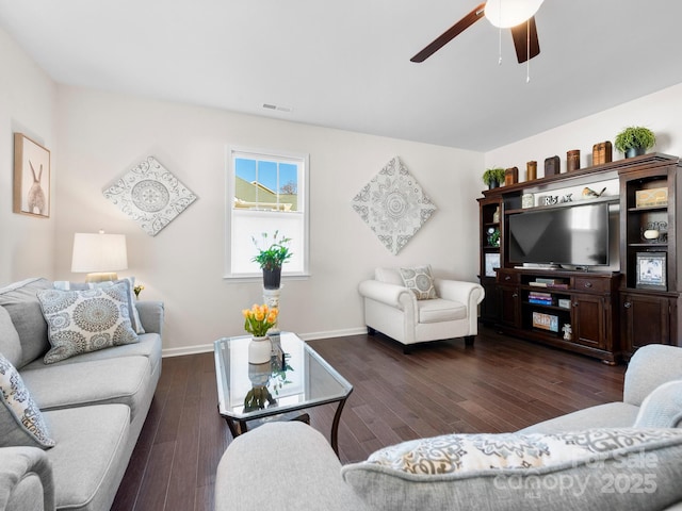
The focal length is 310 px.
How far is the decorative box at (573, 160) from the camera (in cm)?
341.6
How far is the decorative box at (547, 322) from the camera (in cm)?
354.3
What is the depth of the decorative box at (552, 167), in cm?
364.6
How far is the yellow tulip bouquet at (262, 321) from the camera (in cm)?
185.4
